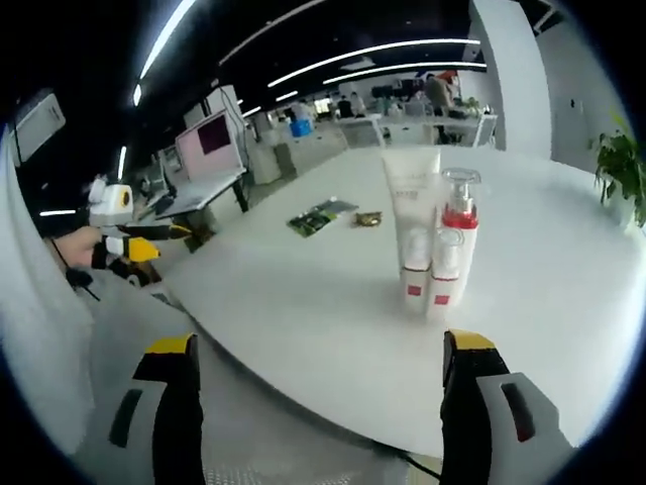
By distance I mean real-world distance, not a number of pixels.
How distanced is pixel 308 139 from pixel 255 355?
2925 millimetres

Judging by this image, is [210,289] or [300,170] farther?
[300,170]

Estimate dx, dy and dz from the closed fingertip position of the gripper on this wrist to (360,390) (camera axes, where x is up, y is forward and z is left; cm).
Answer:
(-9.8, 5.4, -3.1)

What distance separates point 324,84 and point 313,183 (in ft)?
18.187

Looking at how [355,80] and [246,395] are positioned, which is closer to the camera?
[246,395]

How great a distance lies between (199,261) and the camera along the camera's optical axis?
520 mm

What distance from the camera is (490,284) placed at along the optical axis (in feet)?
0.753

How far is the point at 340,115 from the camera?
5.043m

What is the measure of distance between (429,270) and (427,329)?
0.279ft

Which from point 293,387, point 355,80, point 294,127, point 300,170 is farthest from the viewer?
point 355,80

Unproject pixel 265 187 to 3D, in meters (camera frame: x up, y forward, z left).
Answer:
(0.965, 3.566, 0.941)

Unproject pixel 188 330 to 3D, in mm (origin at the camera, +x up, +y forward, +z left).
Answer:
(-156, 304, 234)

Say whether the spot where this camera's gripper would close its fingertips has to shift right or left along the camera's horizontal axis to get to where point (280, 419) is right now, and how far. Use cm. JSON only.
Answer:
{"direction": "left", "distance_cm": 5.4}

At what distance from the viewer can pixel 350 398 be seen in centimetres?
17.7

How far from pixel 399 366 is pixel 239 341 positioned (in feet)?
0.718

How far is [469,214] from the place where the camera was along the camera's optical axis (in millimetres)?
163

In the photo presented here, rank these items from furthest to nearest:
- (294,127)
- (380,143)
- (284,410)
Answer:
(294,127)
(380,143)
(284,410)

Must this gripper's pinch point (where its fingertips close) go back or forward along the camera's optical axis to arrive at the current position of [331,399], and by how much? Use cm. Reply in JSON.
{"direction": "forward", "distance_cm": 5.3}

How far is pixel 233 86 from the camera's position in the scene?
3799mm

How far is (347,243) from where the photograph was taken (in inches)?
16.09

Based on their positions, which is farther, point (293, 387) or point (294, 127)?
point (294, 127)

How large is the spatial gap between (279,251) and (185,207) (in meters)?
0.384

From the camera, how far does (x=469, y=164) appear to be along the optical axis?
2.013 feet

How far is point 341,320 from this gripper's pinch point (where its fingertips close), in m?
0.147

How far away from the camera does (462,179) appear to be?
153 millimetres

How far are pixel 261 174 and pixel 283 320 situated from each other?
3718 millimetres

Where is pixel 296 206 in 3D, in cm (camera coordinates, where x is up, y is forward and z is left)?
(10.9, 63.6, 7.1)
